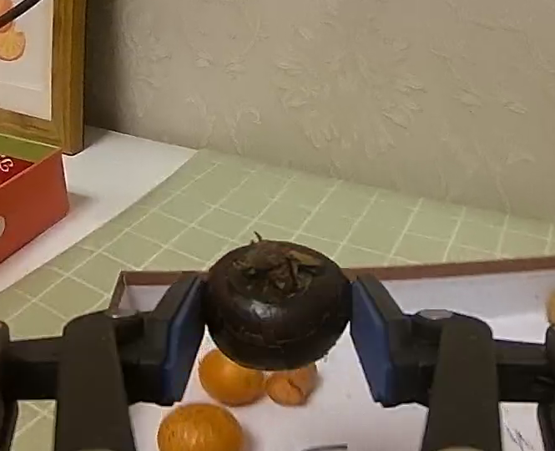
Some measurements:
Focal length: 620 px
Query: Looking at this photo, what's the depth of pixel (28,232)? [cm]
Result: About 46.4 cm.
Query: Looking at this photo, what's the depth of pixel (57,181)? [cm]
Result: About 48.2 cm.
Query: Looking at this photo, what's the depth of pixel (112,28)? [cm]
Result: About 63.6 cm.
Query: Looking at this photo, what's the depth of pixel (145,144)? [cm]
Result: About 63.9 cm.
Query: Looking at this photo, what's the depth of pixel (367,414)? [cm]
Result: About 32.1 cm.
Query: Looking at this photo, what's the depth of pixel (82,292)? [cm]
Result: About 41.0 cm.
